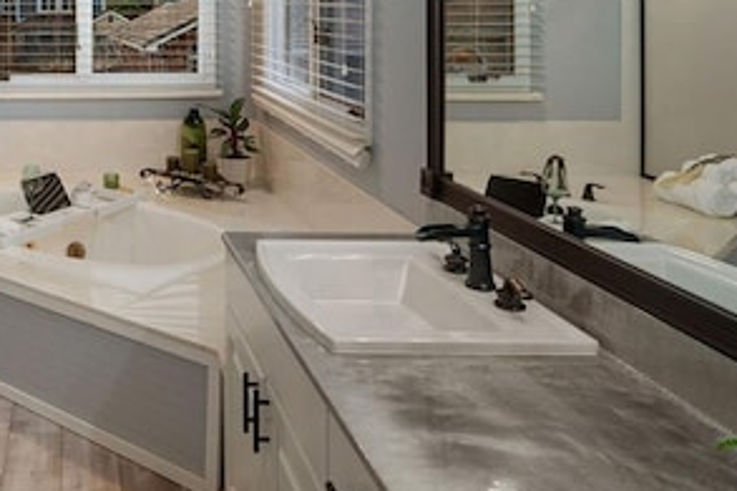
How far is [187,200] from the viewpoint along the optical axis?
5.16 m

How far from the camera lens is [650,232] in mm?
1868

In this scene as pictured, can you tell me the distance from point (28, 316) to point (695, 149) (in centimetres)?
265

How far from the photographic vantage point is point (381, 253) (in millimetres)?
2614

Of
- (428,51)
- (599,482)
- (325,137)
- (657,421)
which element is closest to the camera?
(599,482)

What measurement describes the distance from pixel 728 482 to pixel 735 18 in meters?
0.65

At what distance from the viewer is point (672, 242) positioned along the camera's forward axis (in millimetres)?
1788

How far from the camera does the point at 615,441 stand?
1.53m

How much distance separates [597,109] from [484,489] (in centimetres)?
95

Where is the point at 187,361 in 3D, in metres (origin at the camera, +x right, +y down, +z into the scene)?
(-0.53, 0.34, 3.10)

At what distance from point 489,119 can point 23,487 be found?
1745 millimetres

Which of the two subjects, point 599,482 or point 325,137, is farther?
point 325,137

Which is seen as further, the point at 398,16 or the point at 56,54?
the point at 56,54

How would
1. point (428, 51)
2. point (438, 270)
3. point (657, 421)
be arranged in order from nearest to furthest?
1. point (657, 421)
2. point (438, 270)
3. point (428, 51)

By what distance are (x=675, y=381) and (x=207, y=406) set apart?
1625 mm

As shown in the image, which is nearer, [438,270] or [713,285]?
[713,285]

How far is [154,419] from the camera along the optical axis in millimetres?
3256

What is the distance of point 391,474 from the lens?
135cm

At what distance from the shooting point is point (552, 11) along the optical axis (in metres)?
2.21

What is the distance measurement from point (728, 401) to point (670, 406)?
0.11m

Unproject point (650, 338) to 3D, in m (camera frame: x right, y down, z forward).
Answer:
(0.45, 0.15, 1.85)

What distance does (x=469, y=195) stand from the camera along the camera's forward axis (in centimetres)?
274

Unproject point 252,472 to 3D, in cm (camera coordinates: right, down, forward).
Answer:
(-27, 53, 250)
